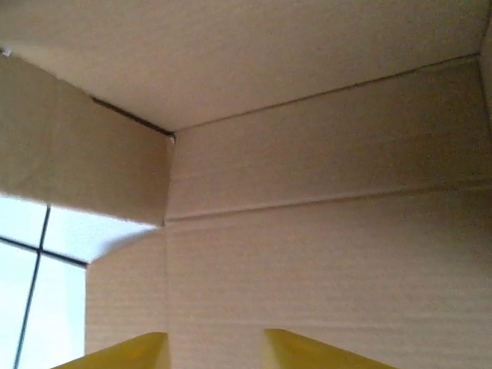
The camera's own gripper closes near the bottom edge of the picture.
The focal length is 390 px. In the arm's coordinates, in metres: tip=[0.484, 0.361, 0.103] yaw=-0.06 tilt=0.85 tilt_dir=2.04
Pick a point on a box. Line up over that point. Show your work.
Box: pixel (340, 103)
Where the gripper would land: (314, 330)
Error right in the picture ~ 0.021 m
Error up in the picture ~ 0.095 m
Picture right, in the arm's axes = (cos(yaw), sin(yaw)) = (cos(-0.06), sin(-0.06)) = (0.998, -0.060)
Picture up, in the arm's axes = (-sin(yaw), cos(yaw)) = (0.060, 0.998)
Move = error right * picture right + error up * picture up = 0.021 * (0.998, -0.060) + 0.095 * (0.060, 0.998) = (0.027, 0.094) m
Goal = tip + move = (0.484, 0.361) + (0.027, 0.094) = (0.511, 0.455) m
Distance to move = sqrt(0.027**2 + 0.094**2) = 0.098 m
Lined up already (within 0.02 m)? 0.098 >= 0.02, so no
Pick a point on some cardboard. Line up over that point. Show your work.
Cardboard: pixel (184, 48)
Where the gripper would land: (314, 330)
Error right in the picture ~ -0.018 m
Error up in the picture ~ 0.100 m
Picture right, in the arm's axes = (cos(yaw), sin(yaw)) = (cos(-0.06), sin(-0.06)) = (0.998, -0.060)
Picture up, in the arm's axes = (-sin(yaw), cos(yaw)) = (0.060, 0.998)
Move = error right * picture right + error up * picture up = -0.018 * (0.998, -0.060) + 0.100 * (0.060, 0.998) = (-0.012, 0.101) m
Goal = tip + move = (0.484, 0.361) + (-0.012, 0.101) = (0.472, 0.462) m
Distance to move = sqrt((-0.012)**2 + 0.101**2) = 0.102 m
Lined up already (within 0.02 m)? 0.102 >= 0.02, so no
